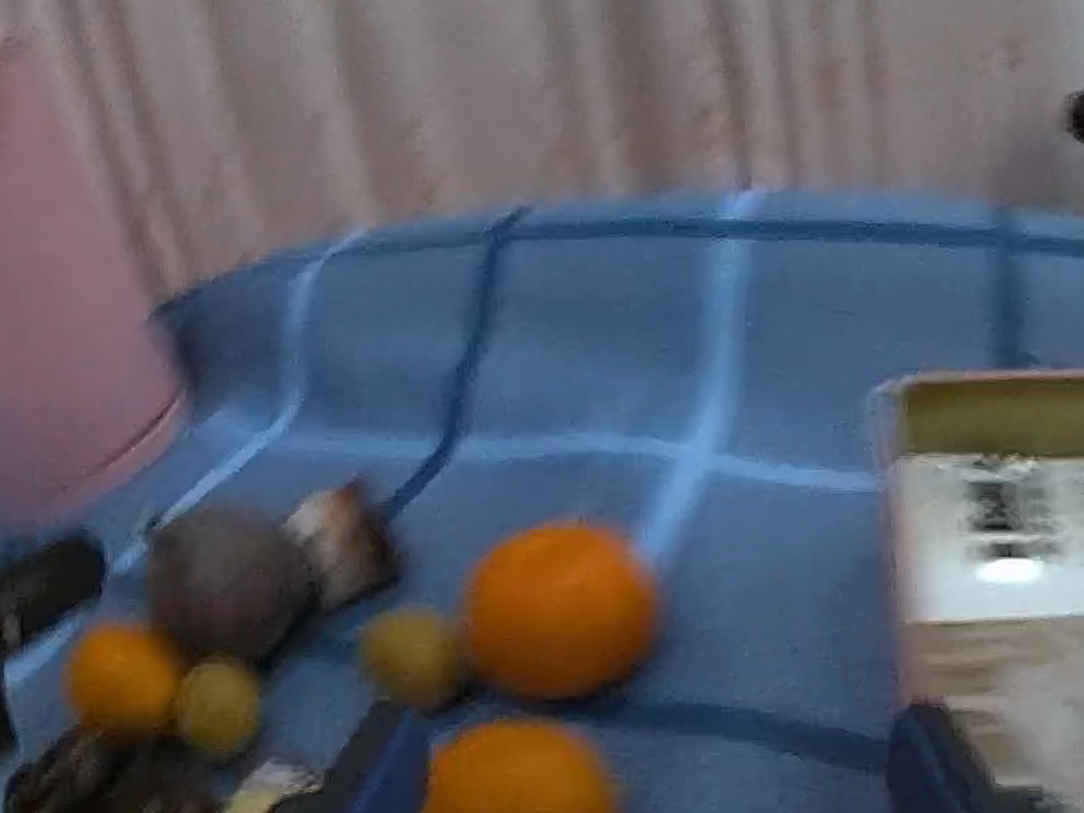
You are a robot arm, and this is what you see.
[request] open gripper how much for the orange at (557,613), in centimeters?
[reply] 4.8 centimeters wide.
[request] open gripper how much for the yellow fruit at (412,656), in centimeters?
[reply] 2.9 centimeters wide.
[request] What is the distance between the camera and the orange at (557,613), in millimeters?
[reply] Roughly 196 millimeters from the viewpoint.
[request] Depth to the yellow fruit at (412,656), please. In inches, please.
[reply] Around 7.9 inches.
